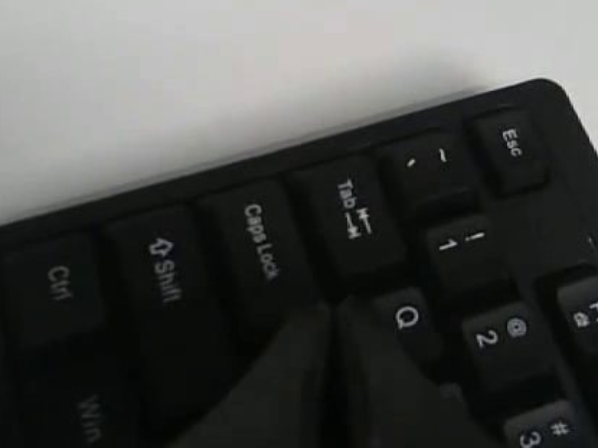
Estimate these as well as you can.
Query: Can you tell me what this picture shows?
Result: It shows a close-up of the corner of a black keyboard with white lettering, lying at an angle on a pale surface.
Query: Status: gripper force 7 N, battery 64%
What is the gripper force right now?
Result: The gripper force is 7 N.
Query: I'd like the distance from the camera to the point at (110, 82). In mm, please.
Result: 163
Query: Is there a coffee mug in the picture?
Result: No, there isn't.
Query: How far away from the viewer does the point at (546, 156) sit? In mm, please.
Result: 150
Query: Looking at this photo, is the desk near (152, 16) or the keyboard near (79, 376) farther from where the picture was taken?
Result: desk
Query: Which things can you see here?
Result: I can see a black keyboard, a pale surface and a dark, blurry shape at the bottom edge that may be the gripper.
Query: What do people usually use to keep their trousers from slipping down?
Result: A belt.
